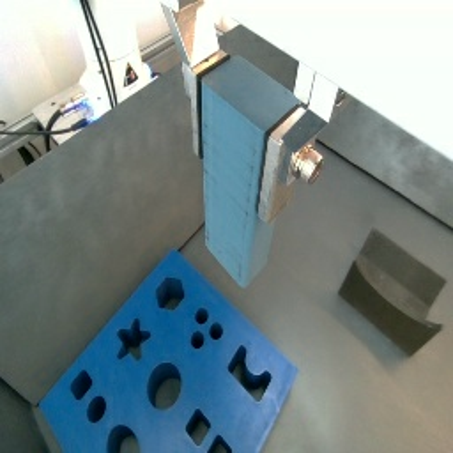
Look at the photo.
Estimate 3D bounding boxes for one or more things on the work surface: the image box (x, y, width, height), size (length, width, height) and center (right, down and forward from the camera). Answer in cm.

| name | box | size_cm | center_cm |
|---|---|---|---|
| dark gray curved block | [340, 230, 106, 124] | [11.7, 10.9, 6.4] | [25.8, 6.6, 43.0] |

